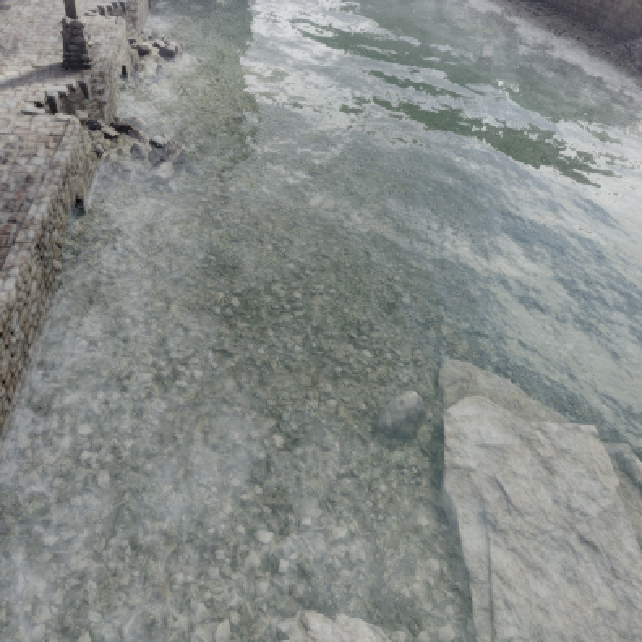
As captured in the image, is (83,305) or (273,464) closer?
(273,464)

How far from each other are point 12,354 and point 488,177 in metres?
14.2

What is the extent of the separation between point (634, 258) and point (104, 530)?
1395 cm

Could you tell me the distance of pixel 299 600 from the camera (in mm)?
7353

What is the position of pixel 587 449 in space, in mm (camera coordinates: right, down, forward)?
(4314, 2023, 9102)

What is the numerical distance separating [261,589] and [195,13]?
25188 mm

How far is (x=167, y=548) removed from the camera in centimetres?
740

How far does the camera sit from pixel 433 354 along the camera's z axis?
1082cm

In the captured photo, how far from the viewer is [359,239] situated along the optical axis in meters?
13.1

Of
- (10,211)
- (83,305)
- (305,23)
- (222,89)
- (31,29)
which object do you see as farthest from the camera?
(305,23)

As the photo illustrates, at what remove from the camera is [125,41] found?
16284 millimetres

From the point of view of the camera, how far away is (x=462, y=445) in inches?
355

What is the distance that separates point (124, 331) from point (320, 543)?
5030 millimetres

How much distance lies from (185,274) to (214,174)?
4254 millimetres

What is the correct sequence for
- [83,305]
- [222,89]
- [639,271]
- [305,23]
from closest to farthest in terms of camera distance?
[83,305], [639,271], [222,89], [305,23]

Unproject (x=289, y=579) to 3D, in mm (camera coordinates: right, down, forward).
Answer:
(-457, 3406, 7497)

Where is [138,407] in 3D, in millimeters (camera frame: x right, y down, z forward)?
(-3040, 1389, 8690)

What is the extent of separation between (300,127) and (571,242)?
906cm

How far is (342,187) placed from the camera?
1469cm

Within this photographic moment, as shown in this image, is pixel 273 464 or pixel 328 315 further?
pixel 328 315

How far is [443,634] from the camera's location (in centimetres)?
743

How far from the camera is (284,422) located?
358 inches

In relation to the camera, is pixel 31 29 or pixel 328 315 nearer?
pixel 328 315
